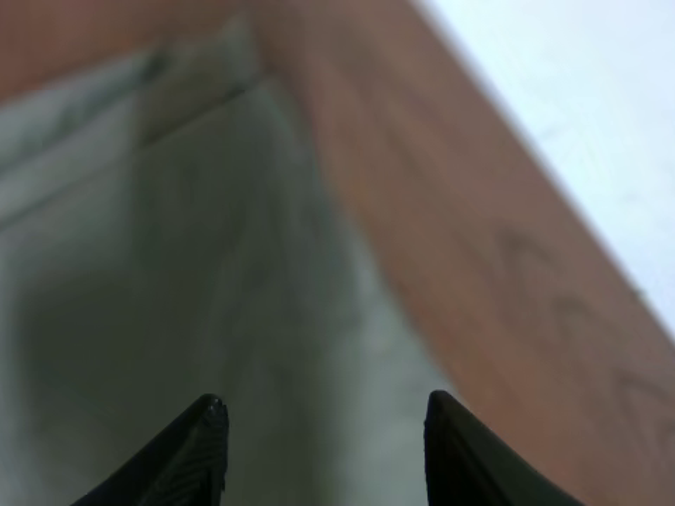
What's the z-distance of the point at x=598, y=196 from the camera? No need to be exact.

43 cm

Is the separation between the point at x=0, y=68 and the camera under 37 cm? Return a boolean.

True

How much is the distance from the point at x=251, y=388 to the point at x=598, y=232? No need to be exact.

39 cm

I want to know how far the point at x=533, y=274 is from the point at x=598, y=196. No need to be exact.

11 cm

